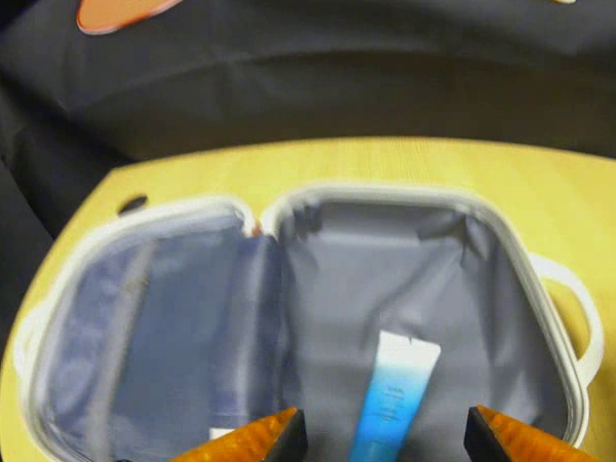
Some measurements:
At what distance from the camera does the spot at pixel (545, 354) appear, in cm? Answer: 14.7
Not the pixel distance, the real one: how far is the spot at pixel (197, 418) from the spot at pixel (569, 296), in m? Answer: 0.301
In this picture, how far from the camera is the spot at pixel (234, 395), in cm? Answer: 14.9
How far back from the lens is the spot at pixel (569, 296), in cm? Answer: 19.9
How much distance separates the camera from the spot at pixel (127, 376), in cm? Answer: 19.7
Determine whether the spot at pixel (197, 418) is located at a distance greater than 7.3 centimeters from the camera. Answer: yes
